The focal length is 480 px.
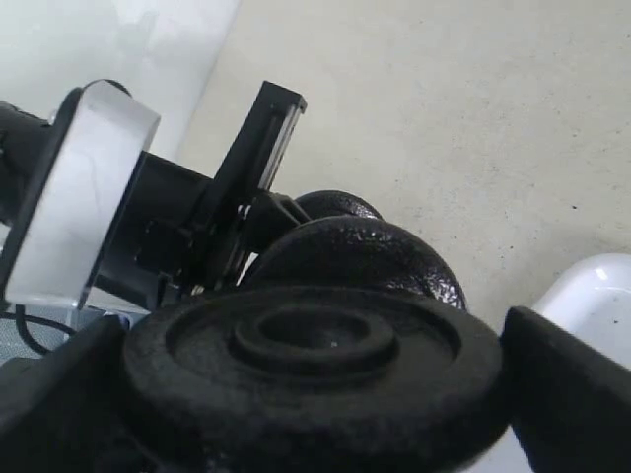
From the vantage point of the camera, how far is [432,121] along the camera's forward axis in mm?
381

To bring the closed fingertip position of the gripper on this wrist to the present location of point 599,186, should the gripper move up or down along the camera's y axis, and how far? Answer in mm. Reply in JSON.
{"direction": "up", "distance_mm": 48}

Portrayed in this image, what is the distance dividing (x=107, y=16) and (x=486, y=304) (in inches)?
26.31

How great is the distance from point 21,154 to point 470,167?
266 millimetres

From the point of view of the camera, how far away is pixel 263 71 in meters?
0.669

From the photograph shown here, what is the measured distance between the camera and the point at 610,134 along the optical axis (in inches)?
10.58

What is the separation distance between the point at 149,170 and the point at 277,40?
507mm

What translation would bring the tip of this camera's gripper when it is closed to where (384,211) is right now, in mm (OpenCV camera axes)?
(55, -35, 273)

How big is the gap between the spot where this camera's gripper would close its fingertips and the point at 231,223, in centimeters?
10.0

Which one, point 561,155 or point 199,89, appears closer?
point 561,155

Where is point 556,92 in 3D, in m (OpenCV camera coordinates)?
(0.150, -0.075, 0.303)

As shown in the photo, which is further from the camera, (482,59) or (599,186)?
(482,59)

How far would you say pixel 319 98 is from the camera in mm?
530

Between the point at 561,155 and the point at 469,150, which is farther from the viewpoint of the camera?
the point at 469,150

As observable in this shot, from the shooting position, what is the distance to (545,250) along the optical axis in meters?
0.277

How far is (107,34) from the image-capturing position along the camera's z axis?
71.7 cm

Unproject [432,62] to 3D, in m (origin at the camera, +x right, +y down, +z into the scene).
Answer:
(0.097, -0.124, 0.403)

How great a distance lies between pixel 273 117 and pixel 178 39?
631 mm

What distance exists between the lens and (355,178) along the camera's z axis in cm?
43.6

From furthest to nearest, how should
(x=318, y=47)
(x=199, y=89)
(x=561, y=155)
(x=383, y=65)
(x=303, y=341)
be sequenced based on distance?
1. (x=199, y=89)
2. (x=318, y=47)
3. (x=383, y=65)
4. (x=561, y=155)
5. (x=303, y=341)

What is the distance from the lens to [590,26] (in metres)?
0.299

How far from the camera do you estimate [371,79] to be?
0.463 metres

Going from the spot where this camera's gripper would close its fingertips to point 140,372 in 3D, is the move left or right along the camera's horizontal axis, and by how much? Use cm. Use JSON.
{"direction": "left", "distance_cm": 3.3}

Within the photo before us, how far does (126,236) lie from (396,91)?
29.7 cm

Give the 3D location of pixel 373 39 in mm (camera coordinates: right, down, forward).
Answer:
(58, -171, 480)

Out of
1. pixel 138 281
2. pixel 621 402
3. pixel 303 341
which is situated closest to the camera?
pixel 621 402

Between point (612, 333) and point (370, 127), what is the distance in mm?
263
